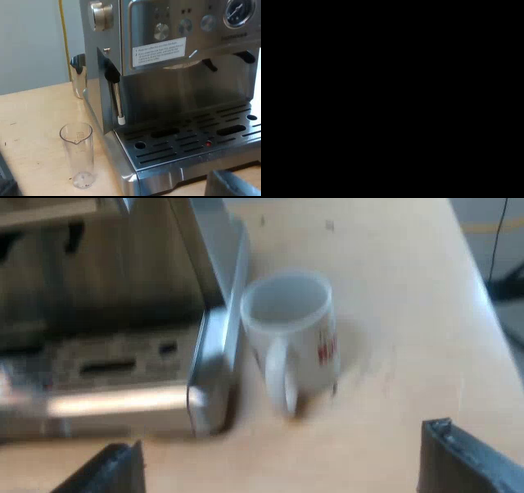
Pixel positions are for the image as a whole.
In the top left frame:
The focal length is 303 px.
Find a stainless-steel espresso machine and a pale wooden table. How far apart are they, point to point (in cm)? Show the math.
Stainless-steel espresso machine: pixel (176, 95), depth ~ 56.4 cm
Pale wooden table: pixel (40, 115), depth ~ 72.2 cm
Gap in the image plane ~ 28.7 cm
Depth gap = 72.2 - 56.4 = 15.8 cm
Total distance = sqrt(gap in the image plane**2 + depth gap**2) = sqrt(28.7**2 + 15.8**2) = 32.8 cm
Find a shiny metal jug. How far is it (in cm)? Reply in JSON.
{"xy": [77, 75], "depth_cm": 73.2}
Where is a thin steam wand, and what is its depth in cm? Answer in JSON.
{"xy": [118, 100], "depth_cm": 51.6}
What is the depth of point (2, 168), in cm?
56.2
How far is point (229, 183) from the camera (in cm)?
10.2
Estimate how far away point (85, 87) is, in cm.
74.0
